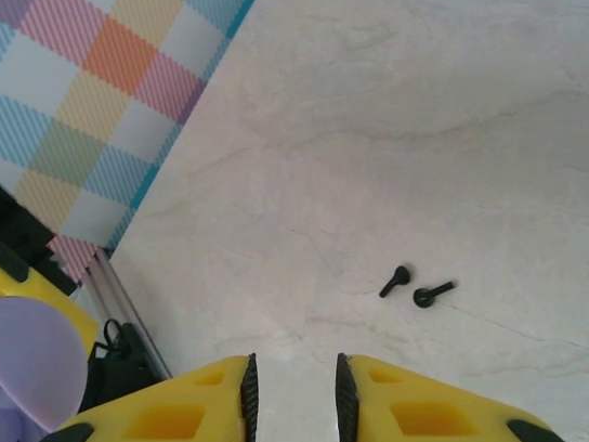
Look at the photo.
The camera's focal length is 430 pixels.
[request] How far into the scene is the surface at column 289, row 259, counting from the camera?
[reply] Measured from the camera, the surface at column 289, row 259 is 44.5 cm away.
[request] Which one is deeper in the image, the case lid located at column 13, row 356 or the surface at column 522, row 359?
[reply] Of the surface at column 522, row 359 and the case lid located at column 13, row 356, the camera is farther from the surface at column 522, row 359.
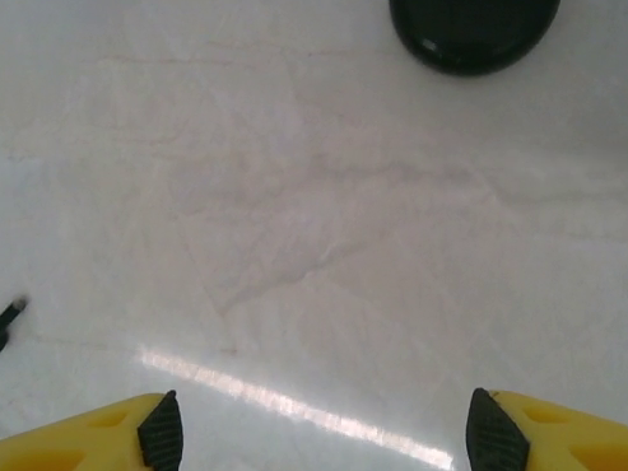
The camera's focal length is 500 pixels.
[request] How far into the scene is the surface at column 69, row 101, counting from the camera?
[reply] Measured from the camera, the surface at column 69, row 101 is 20.4 cm away.
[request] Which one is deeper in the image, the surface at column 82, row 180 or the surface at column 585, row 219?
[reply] Of the surface at column 585, row 219 and the surface at column 82, row 180, the camera is farther from the surface at column 82, row 180.
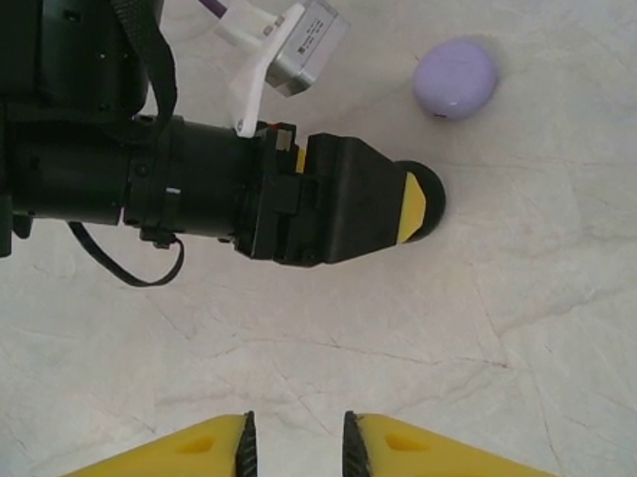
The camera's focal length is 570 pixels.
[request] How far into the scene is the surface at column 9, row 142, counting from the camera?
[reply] Measured from the camera, the surface at column 9, row 142 is 21.9 cm away.
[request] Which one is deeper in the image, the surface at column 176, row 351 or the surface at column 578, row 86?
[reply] Of the surface at column 578, row 86 and the surface at column 176, row 351, the camera is farther from the surface at column 176, row 351.
